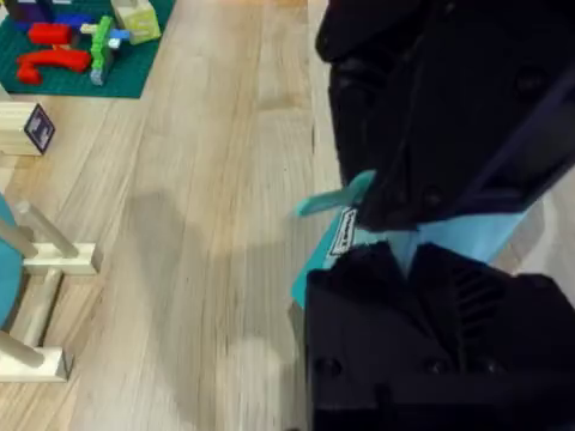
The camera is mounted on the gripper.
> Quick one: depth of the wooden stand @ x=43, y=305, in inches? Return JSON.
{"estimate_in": 10.5}
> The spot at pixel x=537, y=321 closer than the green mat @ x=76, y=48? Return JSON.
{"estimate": true}
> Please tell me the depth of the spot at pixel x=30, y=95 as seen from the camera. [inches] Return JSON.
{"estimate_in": 15.0}
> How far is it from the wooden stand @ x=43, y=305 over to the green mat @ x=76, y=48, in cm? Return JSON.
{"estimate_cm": 24.5}
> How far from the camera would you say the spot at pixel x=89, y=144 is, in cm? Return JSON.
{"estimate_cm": 34.9}
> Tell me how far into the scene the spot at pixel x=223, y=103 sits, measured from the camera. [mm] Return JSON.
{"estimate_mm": 372}
